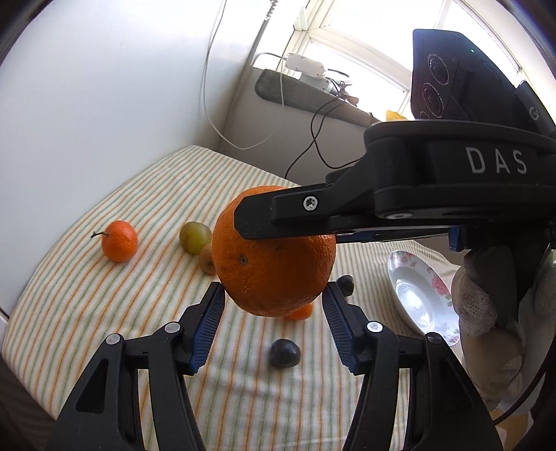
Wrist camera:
* **measured depth of the spot at column 203, row 317:** 8.2 cm
* **the spot at column 123, row 175 range from camera:** 23.2 cm
* **the spot at column 147, row 113 depth (from camera):** 21.9 cm
* **which nearer the spot at column 283, row 270 vs the spot at column 195, row 334:** The spot at column 195, row 334
* **range the spot at column 147, row 113 to the spot at column 123, row 175:** 9.2 cm
